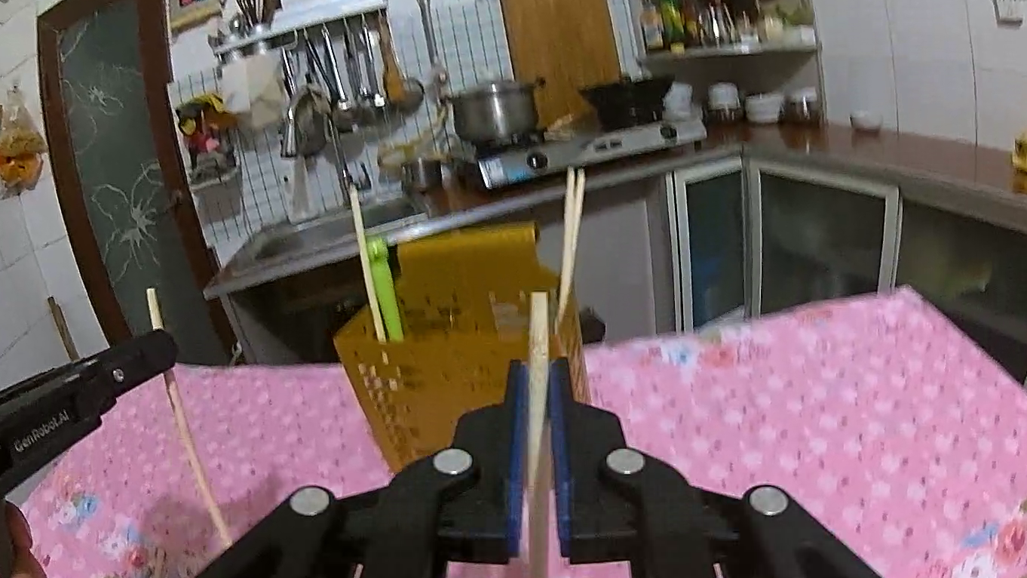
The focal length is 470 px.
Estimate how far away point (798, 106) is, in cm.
149.4
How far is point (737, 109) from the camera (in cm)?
172.6
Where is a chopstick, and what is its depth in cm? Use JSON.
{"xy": [355, 206], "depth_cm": 32.6}
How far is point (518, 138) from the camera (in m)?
1.267
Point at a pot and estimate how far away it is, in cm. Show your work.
Position in the image: (498, 110)
Edge pixels: (453, 120), (536, 104)
Size in pixels = sqrt((536 - 453)**2 + (120 - 104)**2) = 85 px
Physical size ~ 23.8 cm
Distance from the camera = focal length * physical size / size in pixels = 470 * 23.8 / 85 = 131.6 cm
